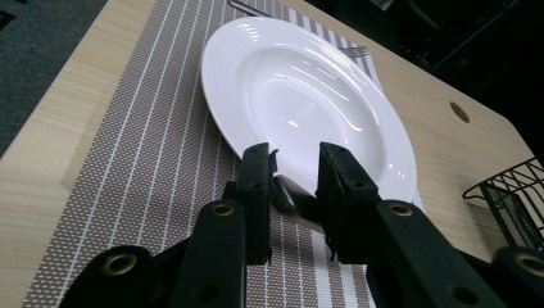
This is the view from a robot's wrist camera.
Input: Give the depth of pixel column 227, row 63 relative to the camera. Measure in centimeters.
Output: Looks like 21.2 centimeters.
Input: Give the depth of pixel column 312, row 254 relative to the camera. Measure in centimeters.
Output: Looks like 19.4 centimeters.
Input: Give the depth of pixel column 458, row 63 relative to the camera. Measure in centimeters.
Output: Looks like 217.2 centimeters.
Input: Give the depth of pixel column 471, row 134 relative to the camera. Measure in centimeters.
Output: Looks like 47.6 centimeters.
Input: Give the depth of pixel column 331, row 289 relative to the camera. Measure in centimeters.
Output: Looks like 18.7 centimeters.
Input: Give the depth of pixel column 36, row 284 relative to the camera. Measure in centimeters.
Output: Looks like 12.0 centimeters.
